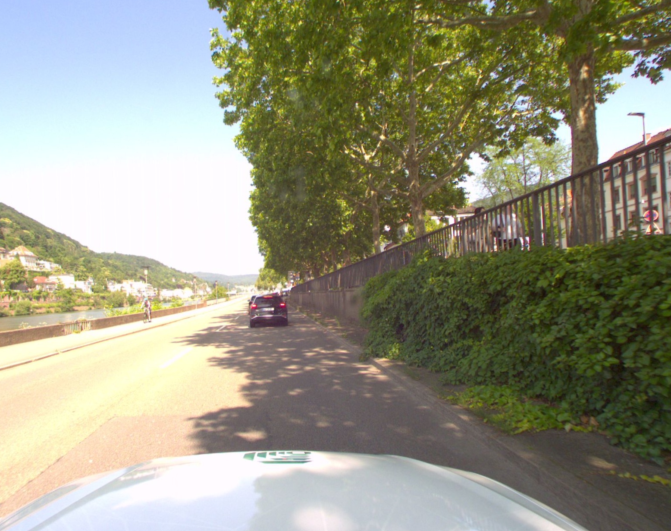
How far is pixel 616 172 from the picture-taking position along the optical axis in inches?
181

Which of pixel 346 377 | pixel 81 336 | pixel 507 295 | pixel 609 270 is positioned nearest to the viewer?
pixel 609 270

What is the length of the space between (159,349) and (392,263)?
744cm

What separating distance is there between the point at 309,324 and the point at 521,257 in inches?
619

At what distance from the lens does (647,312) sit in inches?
135

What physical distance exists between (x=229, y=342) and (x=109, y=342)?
18.7 ft

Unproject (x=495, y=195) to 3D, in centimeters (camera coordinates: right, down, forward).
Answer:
(2230, -969, 6526)

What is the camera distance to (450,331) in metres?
7.29

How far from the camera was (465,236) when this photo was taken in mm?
7857

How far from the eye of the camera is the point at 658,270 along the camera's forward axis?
3489 mm

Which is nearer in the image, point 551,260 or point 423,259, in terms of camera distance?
point 551,260

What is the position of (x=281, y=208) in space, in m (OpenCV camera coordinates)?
(-4.53, -4.49, 33.84)

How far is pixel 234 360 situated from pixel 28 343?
11.1 metres

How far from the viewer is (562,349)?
4834mm

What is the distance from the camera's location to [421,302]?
7721 millimetres

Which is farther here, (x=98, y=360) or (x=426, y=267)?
(x=98, y=360)

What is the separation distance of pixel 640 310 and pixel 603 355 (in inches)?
23.1

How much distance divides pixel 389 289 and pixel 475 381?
12.0ft

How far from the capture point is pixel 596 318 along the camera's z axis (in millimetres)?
3942

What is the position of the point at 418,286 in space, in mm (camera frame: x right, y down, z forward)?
(1498, 410, 8288)

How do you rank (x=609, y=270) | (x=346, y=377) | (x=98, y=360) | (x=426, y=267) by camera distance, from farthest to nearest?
(x=98, y=360), (x=426, y=267), (x=346, y=377), (x=609, y=270)

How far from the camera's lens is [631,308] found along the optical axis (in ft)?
11.4

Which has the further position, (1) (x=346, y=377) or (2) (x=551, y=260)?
(1) (x=346, y=377)
